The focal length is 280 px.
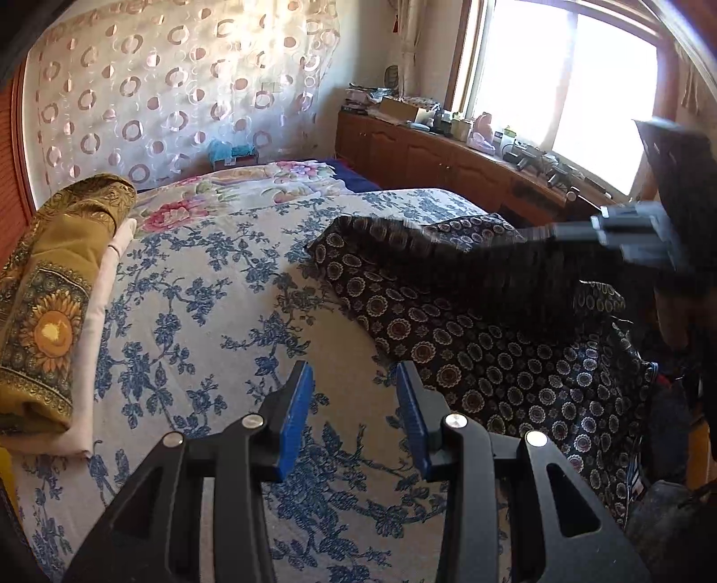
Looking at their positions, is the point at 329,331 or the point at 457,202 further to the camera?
the point at 457,202

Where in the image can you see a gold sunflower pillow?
[49, 305]

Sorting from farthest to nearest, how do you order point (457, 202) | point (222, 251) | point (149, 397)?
1. point (457, 202)
2. point (222, 251)
3. point (149, 397)

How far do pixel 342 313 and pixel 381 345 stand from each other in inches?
1.60

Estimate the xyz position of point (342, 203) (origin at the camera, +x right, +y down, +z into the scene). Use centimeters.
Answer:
(-1.9, -12.7, 35.7)

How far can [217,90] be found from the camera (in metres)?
1.23

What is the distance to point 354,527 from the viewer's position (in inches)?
4.12

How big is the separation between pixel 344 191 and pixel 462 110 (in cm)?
125.5

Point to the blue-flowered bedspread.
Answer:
(202,314)

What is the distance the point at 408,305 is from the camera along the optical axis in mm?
202

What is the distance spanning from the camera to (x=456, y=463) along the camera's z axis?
6.1 cm

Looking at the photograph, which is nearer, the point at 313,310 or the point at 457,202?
the point at 313,310

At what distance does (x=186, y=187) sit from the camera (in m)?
0.93

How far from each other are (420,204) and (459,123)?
1506 millimetres

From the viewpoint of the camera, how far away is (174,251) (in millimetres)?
237

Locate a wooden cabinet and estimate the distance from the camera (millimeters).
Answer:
(448,166), 1320 millimeters

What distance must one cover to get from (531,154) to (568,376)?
139.1cm

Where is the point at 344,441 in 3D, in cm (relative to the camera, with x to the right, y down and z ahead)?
(-0.7, 8.2, 14.2)

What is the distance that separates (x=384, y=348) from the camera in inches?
7.56

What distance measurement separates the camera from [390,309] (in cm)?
20.0
